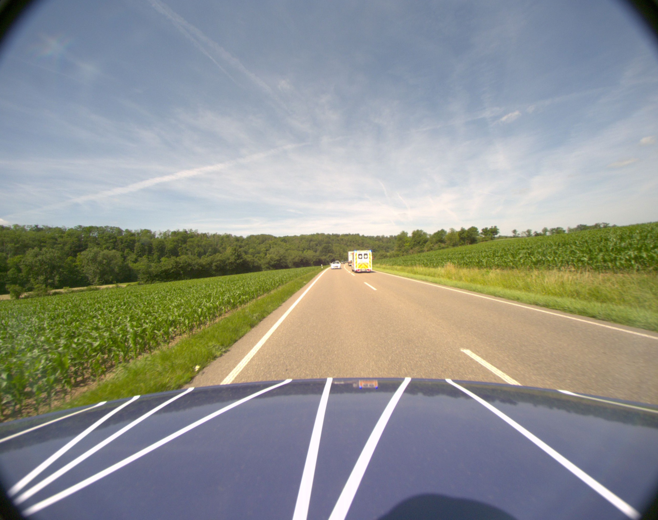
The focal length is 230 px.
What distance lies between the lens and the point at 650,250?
10409mm

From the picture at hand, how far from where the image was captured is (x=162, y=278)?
2944 inches

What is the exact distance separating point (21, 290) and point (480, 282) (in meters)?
83.5

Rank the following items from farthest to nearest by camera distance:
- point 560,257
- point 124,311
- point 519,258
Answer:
1. point 519,258
2. point 124,311
3. point 560,257

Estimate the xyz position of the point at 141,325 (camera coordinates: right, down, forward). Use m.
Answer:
(-6.81, 2.27, 8.32)

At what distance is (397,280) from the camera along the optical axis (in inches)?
690

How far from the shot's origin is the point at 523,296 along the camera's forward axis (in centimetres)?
848

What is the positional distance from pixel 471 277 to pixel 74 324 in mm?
20614

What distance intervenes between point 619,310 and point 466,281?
7715 mm

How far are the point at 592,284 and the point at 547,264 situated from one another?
575 cm

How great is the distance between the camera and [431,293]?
10802 mm

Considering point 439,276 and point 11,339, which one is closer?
point 11,339

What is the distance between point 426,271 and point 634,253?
41.7 ft

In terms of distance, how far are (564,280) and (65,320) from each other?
22022mm

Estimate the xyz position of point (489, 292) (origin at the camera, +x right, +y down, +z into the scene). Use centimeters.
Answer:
(661, 123, 959)

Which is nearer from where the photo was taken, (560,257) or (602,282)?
(602,282)

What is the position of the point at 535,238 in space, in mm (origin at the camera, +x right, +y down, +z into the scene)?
(35578, -4139, 40054)

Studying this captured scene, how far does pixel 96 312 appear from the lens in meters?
13.9

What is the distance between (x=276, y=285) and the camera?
1921 centimetres

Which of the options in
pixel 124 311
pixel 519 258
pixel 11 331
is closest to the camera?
pixel 11 331

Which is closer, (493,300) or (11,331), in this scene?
(493,300)

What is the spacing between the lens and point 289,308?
8.21m

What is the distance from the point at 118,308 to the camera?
1450cm
